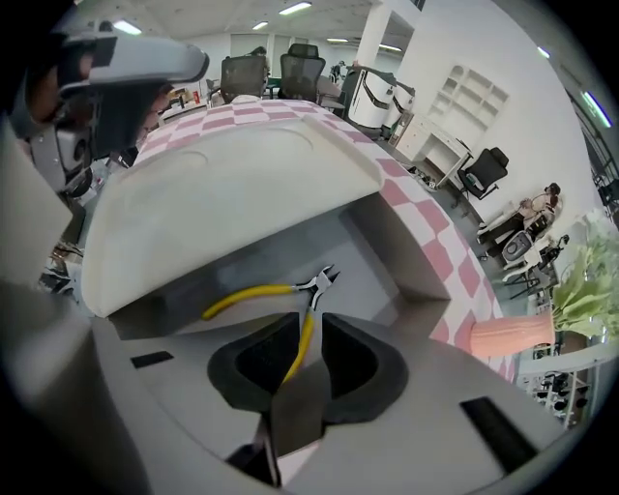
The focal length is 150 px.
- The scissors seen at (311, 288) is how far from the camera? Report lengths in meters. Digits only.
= 0.136
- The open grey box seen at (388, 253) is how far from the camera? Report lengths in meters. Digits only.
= 0.149
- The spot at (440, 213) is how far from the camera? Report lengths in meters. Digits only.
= 0.249
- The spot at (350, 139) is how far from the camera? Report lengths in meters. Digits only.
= 0.315
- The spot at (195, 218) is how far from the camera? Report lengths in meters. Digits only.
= 0.078
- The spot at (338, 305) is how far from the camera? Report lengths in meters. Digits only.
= 0.134
